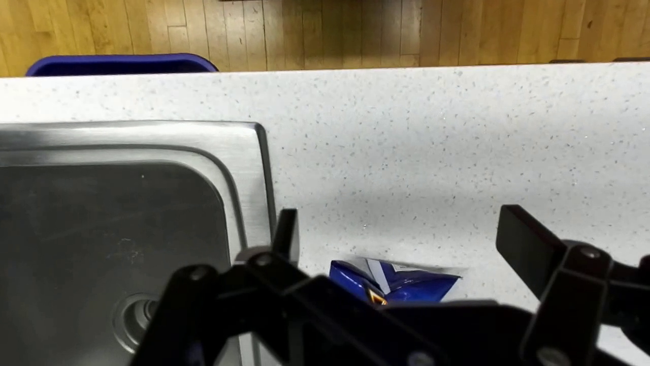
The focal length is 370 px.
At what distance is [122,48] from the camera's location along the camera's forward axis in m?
1.16

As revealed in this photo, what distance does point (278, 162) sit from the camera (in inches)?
13.26

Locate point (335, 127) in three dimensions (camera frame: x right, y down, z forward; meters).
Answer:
(0.006, -0.045, 0.326)

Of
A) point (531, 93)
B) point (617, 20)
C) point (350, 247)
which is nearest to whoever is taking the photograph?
point (531, 93)

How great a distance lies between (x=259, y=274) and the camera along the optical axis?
0.11 metres

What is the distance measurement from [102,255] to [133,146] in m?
0.14

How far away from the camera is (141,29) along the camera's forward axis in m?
1.14

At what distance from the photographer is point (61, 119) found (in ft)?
1.09

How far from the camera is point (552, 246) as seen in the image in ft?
0.40

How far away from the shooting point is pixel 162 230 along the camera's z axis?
1.226 feet

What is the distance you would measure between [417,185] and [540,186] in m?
0.11

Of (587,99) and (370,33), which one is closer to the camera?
(587,99)

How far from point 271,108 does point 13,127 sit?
233 millimetres

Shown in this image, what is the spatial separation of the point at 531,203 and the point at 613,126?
0.302ft

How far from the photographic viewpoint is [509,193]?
0.34 metres

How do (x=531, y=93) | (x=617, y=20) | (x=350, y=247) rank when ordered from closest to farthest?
(x=531, y=93) → (x=350, y=247) → (x=617, y=20)

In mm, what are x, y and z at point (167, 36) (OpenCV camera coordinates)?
(-494, -438, 1142)

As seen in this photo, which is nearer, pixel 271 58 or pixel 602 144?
pixel 602 144

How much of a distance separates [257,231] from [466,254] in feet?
0.66

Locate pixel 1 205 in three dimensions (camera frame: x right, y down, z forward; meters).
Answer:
(-0.328, 0.027, 0.373)

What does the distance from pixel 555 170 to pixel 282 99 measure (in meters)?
0.25

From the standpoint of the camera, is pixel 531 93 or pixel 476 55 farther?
pixel 476 55

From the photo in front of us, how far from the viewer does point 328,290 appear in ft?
0.31
